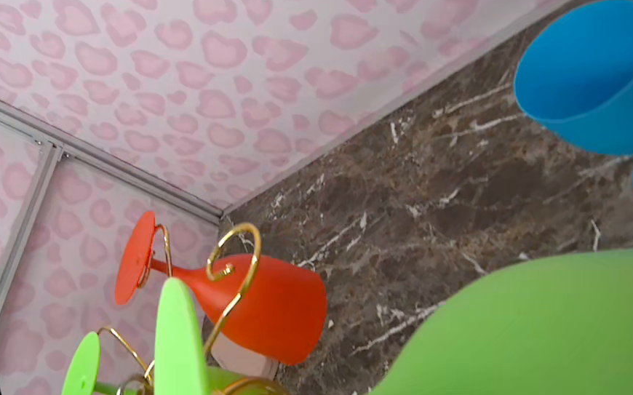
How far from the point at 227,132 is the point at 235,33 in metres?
0.222

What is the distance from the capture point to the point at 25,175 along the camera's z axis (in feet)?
2.816

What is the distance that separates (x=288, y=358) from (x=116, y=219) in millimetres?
676

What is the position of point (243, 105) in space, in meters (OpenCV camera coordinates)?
(-0.131, -0.148, 0.831)

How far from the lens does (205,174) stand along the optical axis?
101.3cm

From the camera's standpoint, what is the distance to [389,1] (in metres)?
0.666

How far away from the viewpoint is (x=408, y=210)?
0.670 m

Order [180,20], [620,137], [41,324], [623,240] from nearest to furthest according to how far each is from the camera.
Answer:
1. [620,137]
2. [623,240]
3. [180,20]
4. [41,324]

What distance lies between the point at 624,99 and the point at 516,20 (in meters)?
0.361

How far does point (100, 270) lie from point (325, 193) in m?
0.475

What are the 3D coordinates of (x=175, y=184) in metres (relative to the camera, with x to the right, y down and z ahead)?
(-0.318, -0.027, 1.049)

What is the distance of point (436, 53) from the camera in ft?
2.400

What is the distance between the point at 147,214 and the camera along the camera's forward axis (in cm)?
38.8

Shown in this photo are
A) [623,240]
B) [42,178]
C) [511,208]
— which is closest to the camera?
[623,240]

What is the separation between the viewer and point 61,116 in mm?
873

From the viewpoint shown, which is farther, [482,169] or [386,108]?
[386,108]

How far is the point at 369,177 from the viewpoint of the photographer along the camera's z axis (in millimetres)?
750

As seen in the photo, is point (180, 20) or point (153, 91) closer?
point (180, 20)

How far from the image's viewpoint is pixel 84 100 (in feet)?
2.741

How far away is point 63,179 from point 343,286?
1.984 feet

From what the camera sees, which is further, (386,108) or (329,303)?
(386,108)

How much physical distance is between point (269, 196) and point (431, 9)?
424 mm

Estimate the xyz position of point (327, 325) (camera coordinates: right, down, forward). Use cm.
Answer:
(0.7, 16.7, 69.8)
